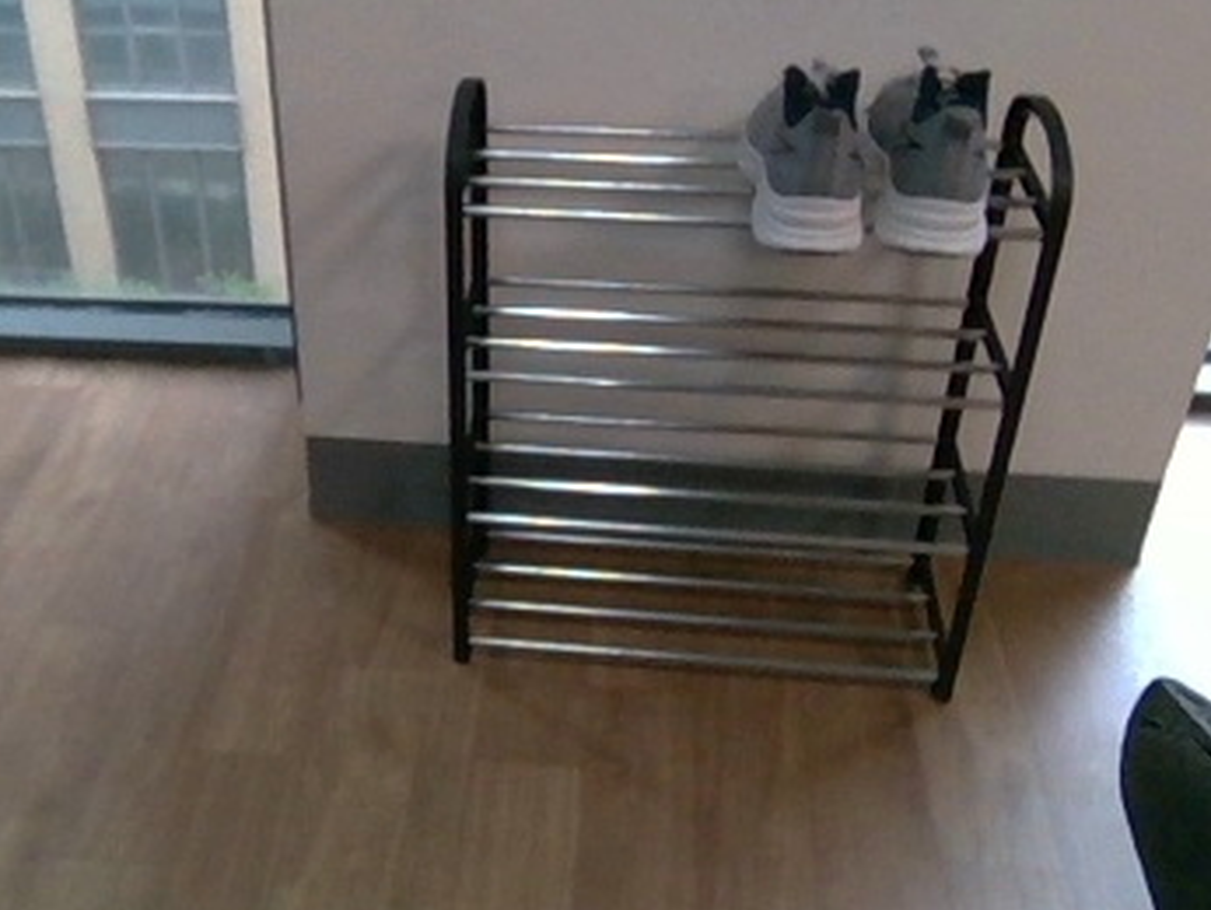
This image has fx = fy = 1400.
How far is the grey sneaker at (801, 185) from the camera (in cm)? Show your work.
Actual size ≈ 13.4 cm
Edge pixels: (801, 71), (801, 250)
Apparent size = 250 - 71 = 179 px
Depth = focal length × actual size / apparent size = 1400 × 13.4 / 179 = 104.8 cm
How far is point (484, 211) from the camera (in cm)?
111.7
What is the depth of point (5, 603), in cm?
132.2
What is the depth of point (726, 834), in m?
1.090
